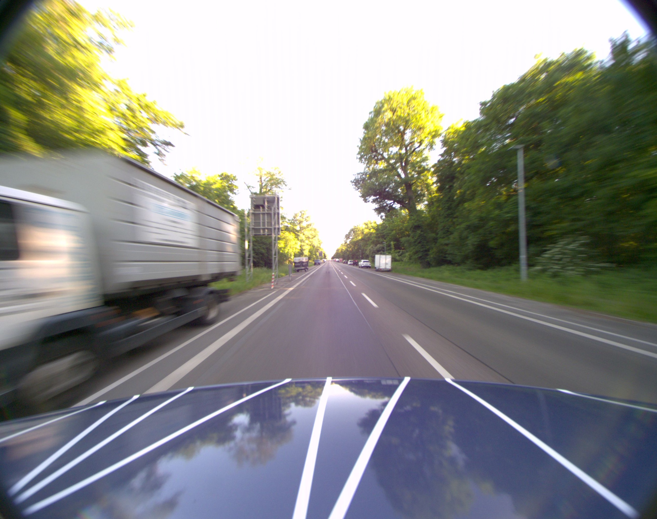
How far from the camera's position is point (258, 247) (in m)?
32.1

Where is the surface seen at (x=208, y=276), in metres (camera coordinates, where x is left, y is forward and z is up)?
(3.09, 5.87, -0.38)

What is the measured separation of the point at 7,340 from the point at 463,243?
26728mm

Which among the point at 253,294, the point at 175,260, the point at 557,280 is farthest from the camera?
the point at 557,280

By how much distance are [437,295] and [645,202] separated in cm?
1052

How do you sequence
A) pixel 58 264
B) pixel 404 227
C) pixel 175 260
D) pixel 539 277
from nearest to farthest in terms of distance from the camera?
1. pixel 58 264
2. pixel 175 260
3. pixel 539 277
4. pixel 404 227

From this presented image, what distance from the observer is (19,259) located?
2460 mm

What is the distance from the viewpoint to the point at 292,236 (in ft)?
167

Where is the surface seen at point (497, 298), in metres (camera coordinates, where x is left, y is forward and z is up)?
(-7.30, 10.04, -1.60)

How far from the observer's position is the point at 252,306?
29.3 feet

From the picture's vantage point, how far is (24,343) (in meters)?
2.24

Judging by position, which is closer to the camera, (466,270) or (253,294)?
(253,294)

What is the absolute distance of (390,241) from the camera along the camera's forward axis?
55.5m

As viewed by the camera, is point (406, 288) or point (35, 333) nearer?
point (35, 333)

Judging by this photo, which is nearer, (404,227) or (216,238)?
(216,238)

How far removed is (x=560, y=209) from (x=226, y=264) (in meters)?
17.7

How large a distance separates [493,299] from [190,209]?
1153 cm

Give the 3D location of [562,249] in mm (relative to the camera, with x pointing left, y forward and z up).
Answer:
(-13451, 13326, 707)

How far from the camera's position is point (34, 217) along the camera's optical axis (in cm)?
250

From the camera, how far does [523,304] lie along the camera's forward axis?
8.86m

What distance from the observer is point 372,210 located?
33.3 m

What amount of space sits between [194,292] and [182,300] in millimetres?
1224

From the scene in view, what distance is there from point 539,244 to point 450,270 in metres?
8.38
